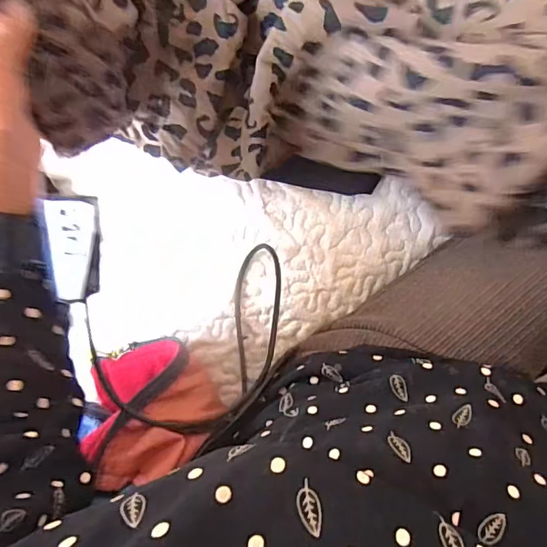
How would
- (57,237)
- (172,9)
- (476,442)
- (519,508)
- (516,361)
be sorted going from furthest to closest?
(172,9)
(516,361)
(57,237)
(476,442)
(519,508)

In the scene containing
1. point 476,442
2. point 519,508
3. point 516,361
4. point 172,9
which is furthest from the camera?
point 172,9

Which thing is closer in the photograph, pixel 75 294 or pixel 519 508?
pixel 519 508

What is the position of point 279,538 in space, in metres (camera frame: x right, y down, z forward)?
(0.003, 0.100, 0.188)

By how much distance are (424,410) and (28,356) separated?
0.818 ft

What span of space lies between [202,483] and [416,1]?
393 millimetres

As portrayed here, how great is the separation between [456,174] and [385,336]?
0.447ft

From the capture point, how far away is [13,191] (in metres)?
0.345

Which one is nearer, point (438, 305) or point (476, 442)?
point (476, 442)

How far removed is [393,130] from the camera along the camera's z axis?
0.413 meters

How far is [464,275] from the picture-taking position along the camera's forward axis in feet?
1.290

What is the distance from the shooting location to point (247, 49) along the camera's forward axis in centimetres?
44.5

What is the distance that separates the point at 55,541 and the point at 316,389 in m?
0.200

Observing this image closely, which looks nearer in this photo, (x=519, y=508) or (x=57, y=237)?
(x=519, y=508)

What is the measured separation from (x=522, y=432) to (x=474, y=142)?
213 millimetres

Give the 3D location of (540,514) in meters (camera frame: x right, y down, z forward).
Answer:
(0.133, 0.119, 0.234)

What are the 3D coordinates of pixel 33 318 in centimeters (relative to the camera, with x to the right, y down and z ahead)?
(-15.3, 2.9, 33.7)

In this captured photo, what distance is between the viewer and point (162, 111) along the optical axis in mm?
472

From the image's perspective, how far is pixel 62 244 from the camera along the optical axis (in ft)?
1.084

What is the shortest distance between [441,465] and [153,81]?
0.396 m

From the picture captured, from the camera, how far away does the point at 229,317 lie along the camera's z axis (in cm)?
49.5

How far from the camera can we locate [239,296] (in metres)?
0.493

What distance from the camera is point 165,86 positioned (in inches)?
18.55
